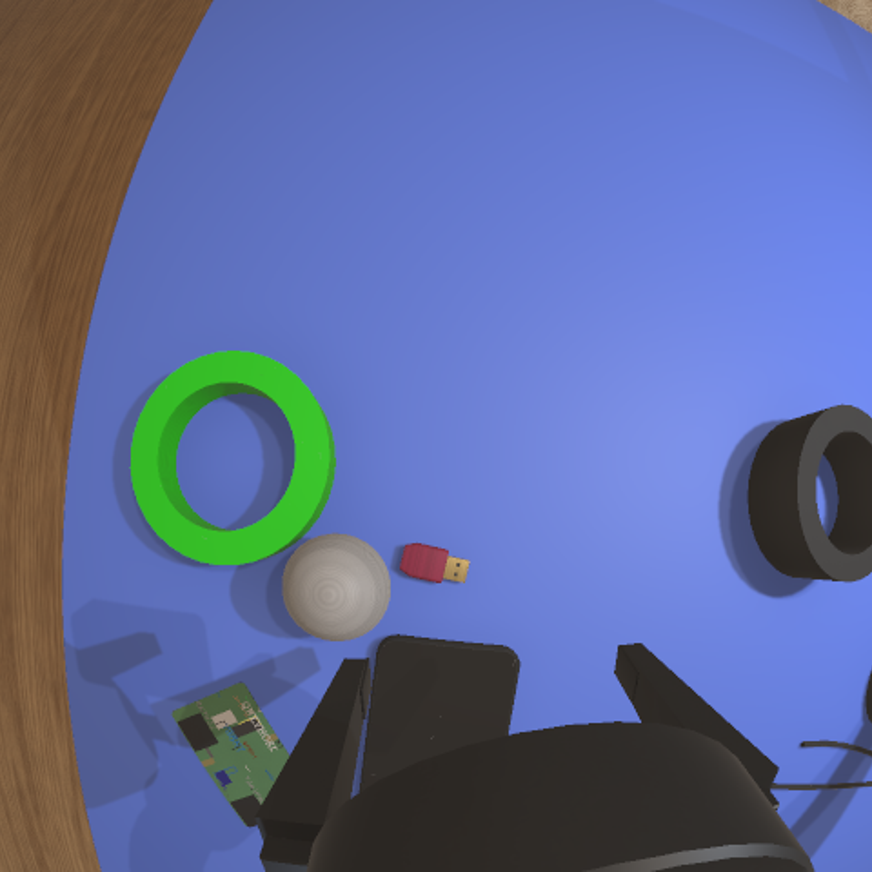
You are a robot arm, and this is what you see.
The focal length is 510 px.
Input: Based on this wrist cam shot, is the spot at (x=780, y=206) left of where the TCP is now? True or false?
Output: False
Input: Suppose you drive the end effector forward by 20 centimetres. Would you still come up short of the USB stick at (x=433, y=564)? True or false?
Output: False
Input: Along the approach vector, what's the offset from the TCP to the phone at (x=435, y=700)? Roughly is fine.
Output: 9 centimetres
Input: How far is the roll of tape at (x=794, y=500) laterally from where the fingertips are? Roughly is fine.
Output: Right 18 centimetres
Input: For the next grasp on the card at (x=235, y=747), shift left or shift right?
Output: Left
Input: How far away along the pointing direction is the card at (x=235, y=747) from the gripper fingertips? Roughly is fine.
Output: 8 centimetres
